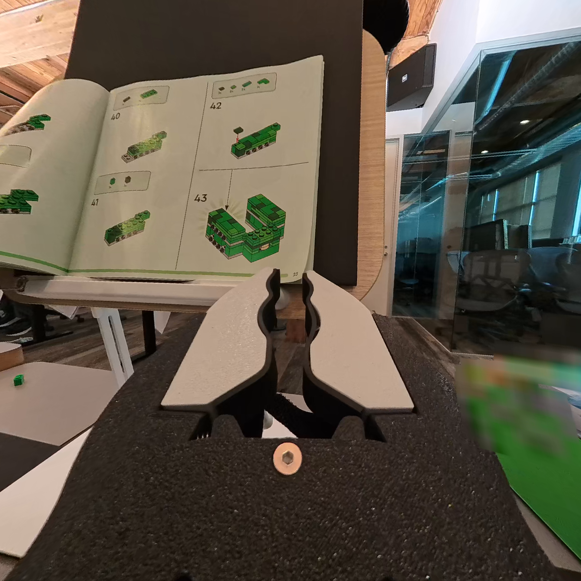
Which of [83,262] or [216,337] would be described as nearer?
[216,337]

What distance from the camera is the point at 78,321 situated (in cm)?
321.5

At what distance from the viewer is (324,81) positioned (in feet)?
0.60

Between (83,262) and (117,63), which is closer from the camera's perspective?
(83,262)

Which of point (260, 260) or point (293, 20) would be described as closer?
point (260, 260)

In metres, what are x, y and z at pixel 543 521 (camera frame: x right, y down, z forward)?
(0.181, 0.166, 0.175)

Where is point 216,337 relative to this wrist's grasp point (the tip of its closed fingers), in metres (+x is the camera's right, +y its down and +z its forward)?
(-0.025, 0.026, -0.060)

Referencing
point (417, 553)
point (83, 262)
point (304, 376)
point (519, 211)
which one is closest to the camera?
point (417, 553)

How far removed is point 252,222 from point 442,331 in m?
3.15

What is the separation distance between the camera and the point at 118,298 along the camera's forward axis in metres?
0.17

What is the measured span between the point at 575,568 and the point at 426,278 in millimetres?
3796

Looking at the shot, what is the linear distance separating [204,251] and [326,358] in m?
0.13

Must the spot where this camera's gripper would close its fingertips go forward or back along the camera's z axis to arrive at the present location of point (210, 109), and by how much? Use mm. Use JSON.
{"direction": "forward", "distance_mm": 53}

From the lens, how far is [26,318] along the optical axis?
276.0 cm

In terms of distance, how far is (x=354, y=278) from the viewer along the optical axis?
15.1cm

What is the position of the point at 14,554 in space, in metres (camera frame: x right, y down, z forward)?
(-0.171, 0.163, 0.151)

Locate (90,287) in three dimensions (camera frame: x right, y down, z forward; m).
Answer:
(-0.140, -0.002, 0.170)

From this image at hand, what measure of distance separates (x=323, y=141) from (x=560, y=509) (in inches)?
11.59

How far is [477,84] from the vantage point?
235.3cm

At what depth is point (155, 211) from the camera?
0.604 ft

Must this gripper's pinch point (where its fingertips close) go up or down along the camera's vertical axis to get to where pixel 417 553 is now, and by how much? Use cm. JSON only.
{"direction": "down", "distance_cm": 5.1}

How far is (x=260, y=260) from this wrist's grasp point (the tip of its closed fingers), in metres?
0.03

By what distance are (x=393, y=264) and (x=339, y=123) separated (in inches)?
138.75

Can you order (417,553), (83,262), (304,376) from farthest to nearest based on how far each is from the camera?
(83,262) > (304,376) > (417,553)

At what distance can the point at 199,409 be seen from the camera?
0.204ft

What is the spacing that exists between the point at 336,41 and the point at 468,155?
3.74 meters

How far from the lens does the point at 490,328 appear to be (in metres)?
2.47
